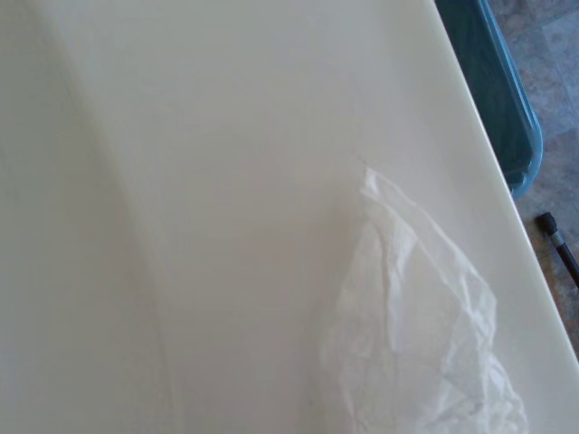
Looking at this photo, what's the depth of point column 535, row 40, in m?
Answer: Looks like 1.002 metres.
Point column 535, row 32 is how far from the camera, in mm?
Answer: It's roughly 1002 millimetres from the lens.
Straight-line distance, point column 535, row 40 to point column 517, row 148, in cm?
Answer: Somewhere around 47.8 centimetres.
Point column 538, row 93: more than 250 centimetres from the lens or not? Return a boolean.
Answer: False
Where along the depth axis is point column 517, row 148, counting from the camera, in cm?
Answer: 63.4 centimetres or so.
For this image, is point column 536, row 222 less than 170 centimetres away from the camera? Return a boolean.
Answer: True
